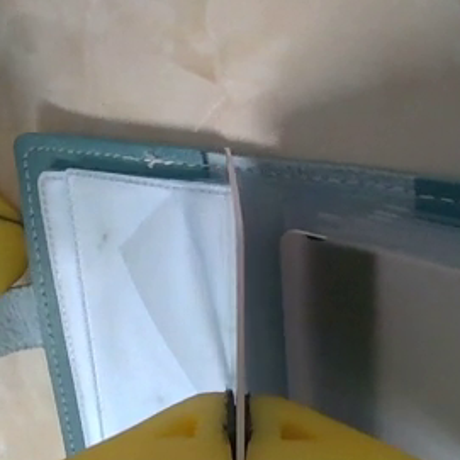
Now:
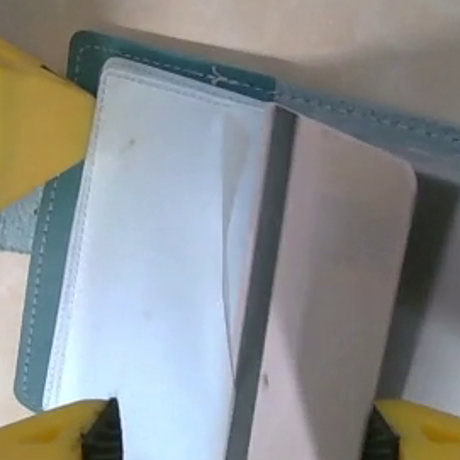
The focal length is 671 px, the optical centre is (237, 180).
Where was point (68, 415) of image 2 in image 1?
on the gripper
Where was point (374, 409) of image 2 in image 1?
on the gripper
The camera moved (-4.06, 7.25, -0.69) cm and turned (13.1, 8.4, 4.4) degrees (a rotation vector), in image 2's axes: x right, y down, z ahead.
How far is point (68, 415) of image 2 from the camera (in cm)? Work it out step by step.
Same point in image 1: it moves with the camera, so can't triangulate
Estimated depth ≈ 8.3 cm
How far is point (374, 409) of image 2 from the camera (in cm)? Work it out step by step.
Same point in image 1: it moves with the camera, so can't triangulate
Estimated depth ≈ 8.9 cm
